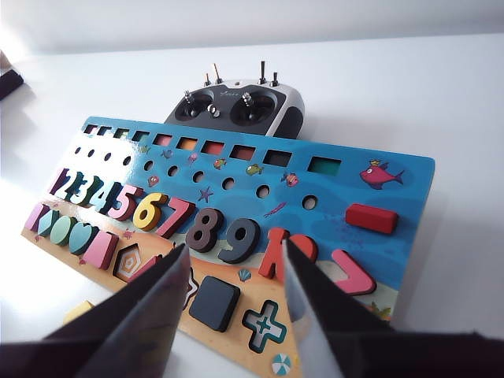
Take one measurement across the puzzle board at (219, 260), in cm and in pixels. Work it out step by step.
Actual size ~ 19.0 cm
Edges: (208, 345), (237, 132)
Size in the image = sqrt((237 - 208)**2 + (345 - 132)**2) = 215 px
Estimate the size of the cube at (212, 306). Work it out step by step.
Actual size ~ 3.5 cm
Edges: (205, 324), (224, 281)
Size in the image = sqrt((224 - 205)**2 + (324 - 281)**2) = 47 px
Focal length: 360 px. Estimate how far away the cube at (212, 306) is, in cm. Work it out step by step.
Depth = focal length * actual size / size in the image = 360 * 3.5 / 47 = 26.8 cm
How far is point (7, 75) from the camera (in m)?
0.797
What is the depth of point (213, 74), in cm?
57.7
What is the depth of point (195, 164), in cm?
35.7
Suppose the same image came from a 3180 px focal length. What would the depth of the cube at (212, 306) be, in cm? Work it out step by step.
Depth = focal length * actual size / size in the image = 3180 * 3.5 / 47 = 236.8 cm
